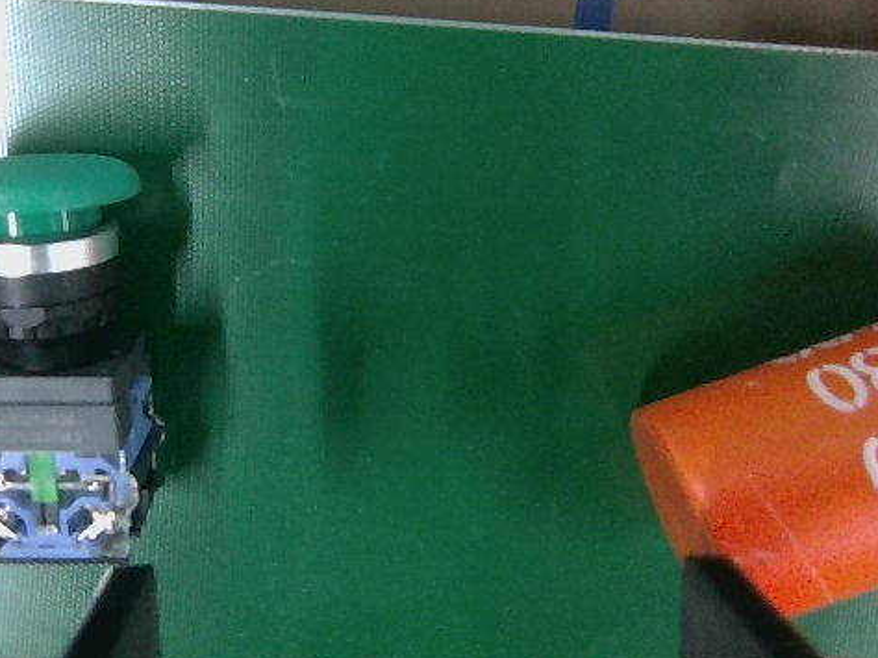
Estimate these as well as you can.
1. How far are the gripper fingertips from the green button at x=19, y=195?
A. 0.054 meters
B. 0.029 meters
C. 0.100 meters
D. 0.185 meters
C
